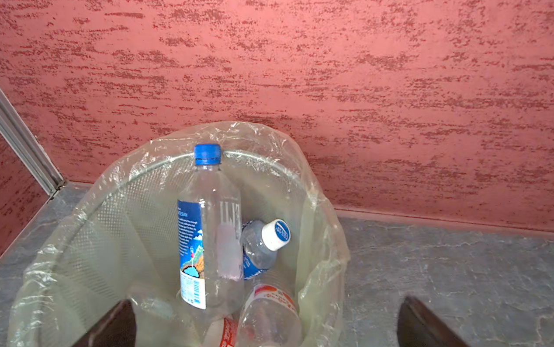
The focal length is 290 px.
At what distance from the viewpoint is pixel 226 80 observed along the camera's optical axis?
1.545 feet

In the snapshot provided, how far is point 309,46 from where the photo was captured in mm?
414

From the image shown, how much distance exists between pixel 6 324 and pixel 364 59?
28.26 inches

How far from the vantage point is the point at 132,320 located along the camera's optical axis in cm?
9.8

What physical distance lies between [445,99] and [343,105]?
0.483 feet

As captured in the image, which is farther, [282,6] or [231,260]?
[282,6]

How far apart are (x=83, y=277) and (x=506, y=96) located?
0.57 m

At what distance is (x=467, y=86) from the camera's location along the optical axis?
1.412 ft

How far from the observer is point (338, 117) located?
0.49m

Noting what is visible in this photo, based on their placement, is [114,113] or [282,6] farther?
[114,113]

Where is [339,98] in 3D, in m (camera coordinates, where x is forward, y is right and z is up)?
(0.467, 0.098, 0.113)

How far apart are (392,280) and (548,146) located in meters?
0.32

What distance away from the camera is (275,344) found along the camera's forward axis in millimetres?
256

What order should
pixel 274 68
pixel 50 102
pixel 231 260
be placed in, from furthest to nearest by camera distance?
pixel 50 102
pixel 274 68
pixel 231 260

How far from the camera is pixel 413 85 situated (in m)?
0.44

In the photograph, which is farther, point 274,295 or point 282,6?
point 282,6

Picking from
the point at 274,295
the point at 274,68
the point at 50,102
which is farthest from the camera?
the point at 50,102

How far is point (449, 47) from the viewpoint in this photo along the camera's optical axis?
1.294ft

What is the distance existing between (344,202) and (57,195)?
675 millimetres

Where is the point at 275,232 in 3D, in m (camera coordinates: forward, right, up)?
(0.363, -0.004, -0.065)

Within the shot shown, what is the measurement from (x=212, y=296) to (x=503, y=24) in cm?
46.2

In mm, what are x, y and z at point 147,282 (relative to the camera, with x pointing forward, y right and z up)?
(370, -162, -126)

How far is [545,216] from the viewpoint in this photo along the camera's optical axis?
0.60 meters
